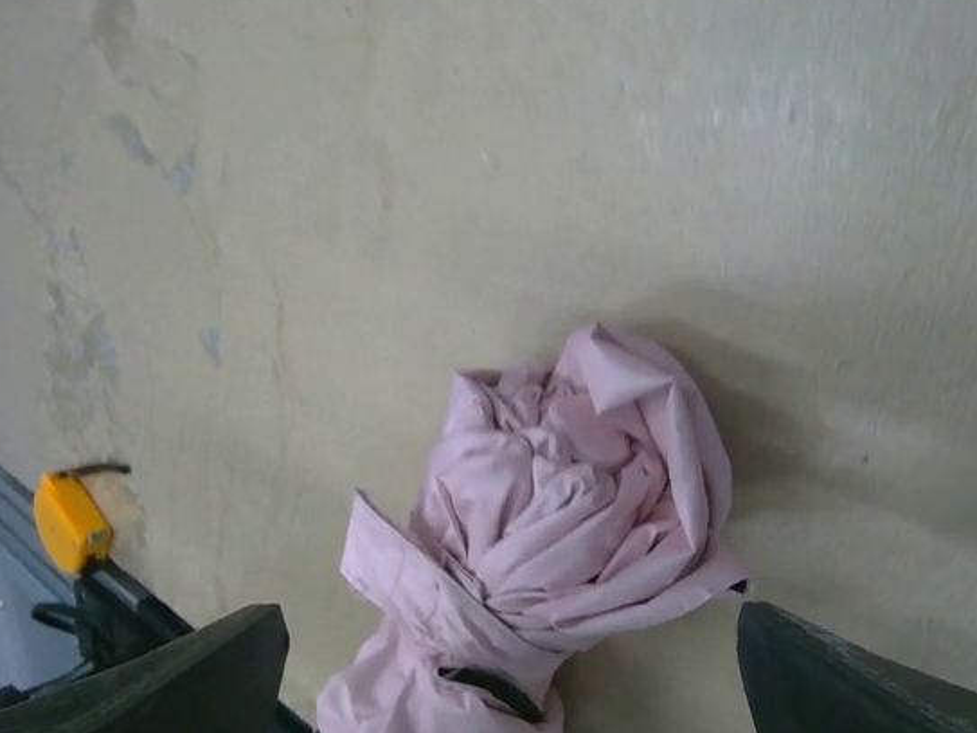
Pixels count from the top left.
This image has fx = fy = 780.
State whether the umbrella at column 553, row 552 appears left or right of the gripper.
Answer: Right
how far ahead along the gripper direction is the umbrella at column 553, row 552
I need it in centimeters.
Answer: 2.5 cm
